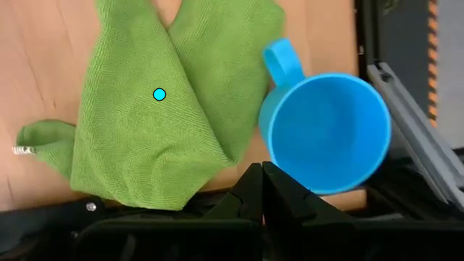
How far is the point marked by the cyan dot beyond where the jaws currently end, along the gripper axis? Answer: Approximately 0.119 meters
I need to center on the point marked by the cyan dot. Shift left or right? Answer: Left
